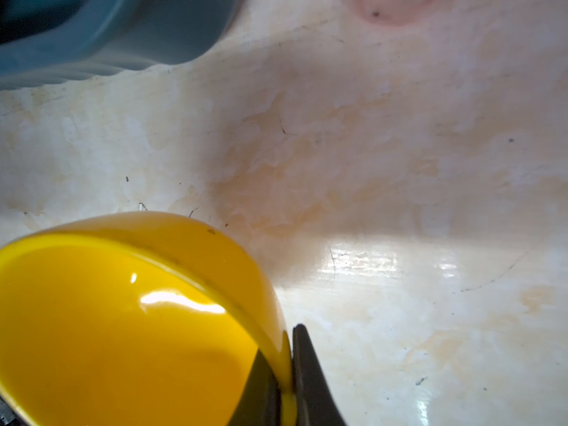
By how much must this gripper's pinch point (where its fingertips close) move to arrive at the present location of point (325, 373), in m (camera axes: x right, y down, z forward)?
(0.029, 0.056, 0.072)

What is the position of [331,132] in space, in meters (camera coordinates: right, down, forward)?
(0.024, -0.039, 0.121)

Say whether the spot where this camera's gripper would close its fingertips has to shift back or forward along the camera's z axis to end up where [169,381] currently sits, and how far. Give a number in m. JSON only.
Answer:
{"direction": "forward", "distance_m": 0.026}

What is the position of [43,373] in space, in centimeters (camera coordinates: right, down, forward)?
(-9.6, 6.0, 9.8)

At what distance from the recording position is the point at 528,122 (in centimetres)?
9.7

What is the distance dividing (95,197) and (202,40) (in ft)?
0.504

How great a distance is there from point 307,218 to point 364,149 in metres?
0.047

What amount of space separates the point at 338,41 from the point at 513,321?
0.155 m

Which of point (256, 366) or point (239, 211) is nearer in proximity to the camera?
point (256, 366)

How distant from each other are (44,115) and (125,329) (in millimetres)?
174

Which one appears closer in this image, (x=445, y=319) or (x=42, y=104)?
(x=445, y=319)

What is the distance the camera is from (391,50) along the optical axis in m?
0.103

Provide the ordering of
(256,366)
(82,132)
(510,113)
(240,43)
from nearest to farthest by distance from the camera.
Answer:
(256,366), (510,113), (240,43), (82,132)

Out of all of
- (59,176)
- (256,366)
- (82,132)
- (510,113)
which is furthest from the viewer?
(59,176)

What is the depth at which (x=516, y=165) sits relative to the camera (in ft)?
0.335

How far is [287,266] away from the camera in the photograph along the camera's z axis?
0.500ft

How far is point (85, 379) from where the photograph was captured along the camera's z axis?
108mm

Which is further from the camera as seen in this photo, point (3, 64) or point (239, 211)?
point (239, 211)

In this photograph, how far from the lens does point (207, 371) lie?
12.6cm

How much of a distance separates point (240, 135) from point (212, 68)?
0.122 ft

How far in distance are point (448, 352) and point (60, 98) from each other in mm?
299

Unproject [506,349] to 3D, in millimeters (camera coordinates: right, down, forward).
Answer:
(115, 66, 126)

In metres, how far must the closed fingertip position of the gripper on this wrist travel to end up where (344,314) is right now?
0.066

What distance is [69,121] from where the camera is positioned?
0.575ft

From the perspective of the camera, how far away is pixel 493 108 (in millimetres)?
99

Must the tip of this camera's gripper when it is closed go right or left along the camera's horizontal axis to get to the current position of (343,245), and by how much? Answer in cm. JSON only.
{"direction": "right", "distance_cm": 3.4}

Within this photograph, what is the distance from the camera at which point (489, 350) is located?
129 mm
